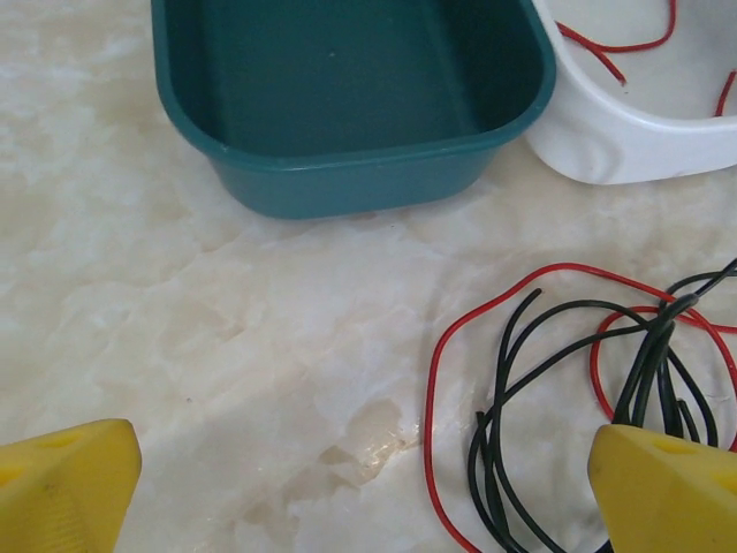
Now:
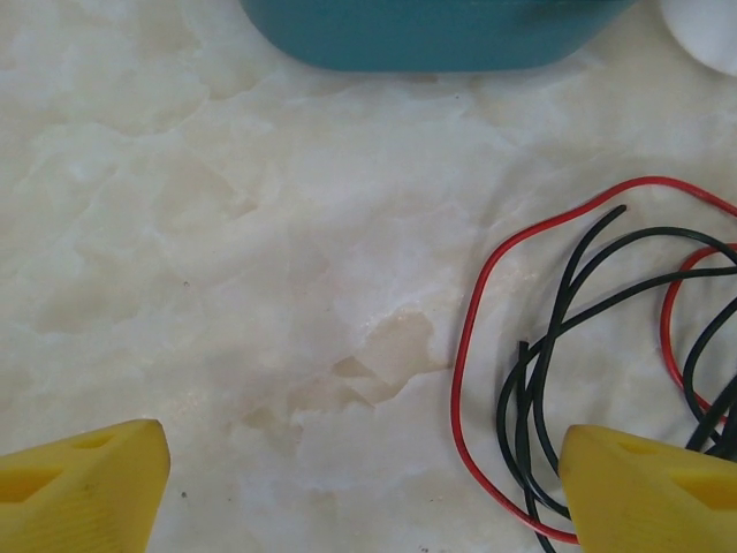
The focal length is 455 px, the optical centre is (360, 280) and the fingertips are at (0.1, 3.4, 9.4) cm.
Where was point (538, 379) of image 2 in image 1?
[494, 441]
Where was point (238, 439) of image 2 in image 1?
[241, 537]
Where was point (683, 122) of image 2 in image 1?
[571, 221]
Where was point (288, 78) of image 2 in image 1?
[261, 230]
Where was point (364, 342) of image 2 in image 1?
[343, 431]
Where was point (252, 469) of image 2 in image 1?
out of view
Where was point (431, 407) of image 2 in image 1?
[409, 482]
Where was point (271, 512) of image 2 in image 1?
out of view
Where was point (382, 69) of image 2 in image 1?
[331, 214]
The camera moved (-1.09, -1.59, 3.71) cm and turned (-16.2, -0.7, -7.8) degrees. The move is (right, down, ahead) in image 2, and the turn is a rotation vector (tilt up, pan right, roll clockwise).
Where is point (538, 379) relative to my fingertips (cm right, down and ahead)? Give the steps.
Same point in image 1: (494, 441)
Lens distortion: small
Corrected for the turn = (494, 441) rotated by (16.2, 0.7, 7.8) degrees = (478, 323)
Parallax in x = 478 - 538 = -60 px
Pixels from centre = 478 - 360 = 118 px
Depth = (focal length * move right - pixels from centre * move ahead) / parallax = (455 * (-1.09) - 118 * 3.71) / (-60) = (-495.95 - 437.78) / (-60) = -933.73 / (-60) = 15.6 cm
Right of the camera = (x - centre x) * depth / focal length = (538 - 360) * 15.6 / 455 = 6.1 cm
Down from the camera = (y - centre y) * depth / focal length = (379 - 280) * 15.6 / 455 = 3.4 cm
From the fingertips = (right, down, depth) - fingertips = (6.1, 3.4, 15.6) - (0.1, 3.4, 9.4) = (6.0, 0.0, 6.2) cm
Between the fingers? no
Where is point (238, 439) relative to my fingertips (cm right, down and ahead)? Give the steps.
Same point in image 1: (241, 537)
Lens distortion: small
Corrected for the turn = (241, 537) rotated by (16.2, 0.7, 7.8) degrees = (237, 372)
Parallax in y = 372 - 439 = -67 px
Pixels from centre = 372 - 280 = 92 px
Depth = (focal length * move down - pixels from centre * move ahead) / parallax = (455 * (-1.59) - 92 * 3.71) / (-67) = (-723.45 - 341.32) / (-67) = -1064.77 / (-67) = 15.9 cm
Right of the camera = (x - centre x) * depth / focal length = (238 - 360) * 15.9 / 455 = -4.3 cm
Down from the camera = (y - centre y) * depth / focal length = (439 - 280) * 15.9 / 455 = 5.6 cm
From the fingertips = (right, down, depth) - fingertips = (-4.3, 5.6, 15.9) - (0.1, 3.4, 9.4) = (-4.4, 2.2, 6.5) cm
Between the fingers? no
